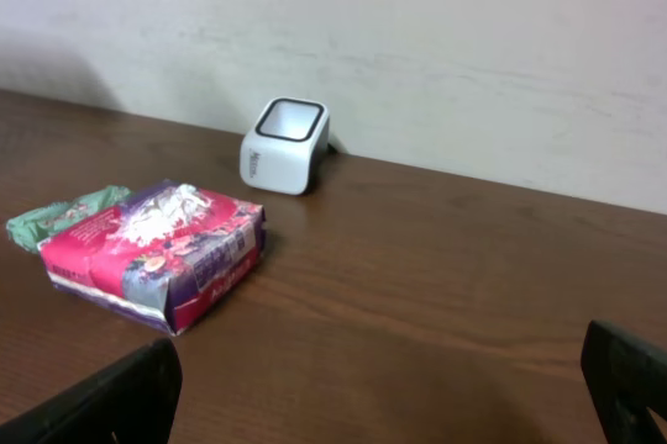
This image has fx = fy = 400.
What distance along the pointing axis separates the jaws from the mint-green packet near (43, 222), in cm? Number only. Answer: 23.7
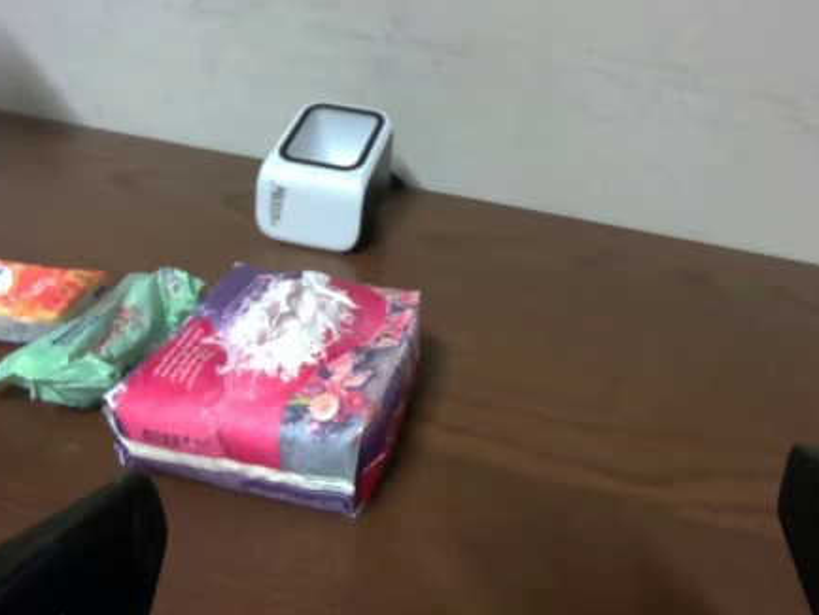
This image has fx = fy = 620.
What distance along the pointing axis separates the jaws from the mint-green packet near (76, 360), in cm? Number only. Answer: 19.1
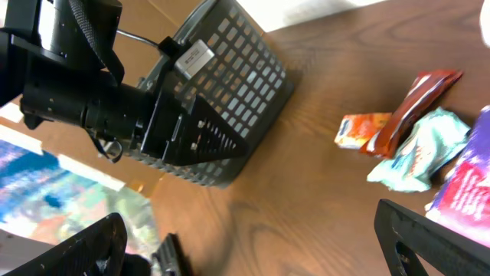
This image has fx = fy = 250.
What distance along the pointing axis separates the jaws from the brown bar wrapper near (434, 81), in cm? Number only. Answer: 25.5
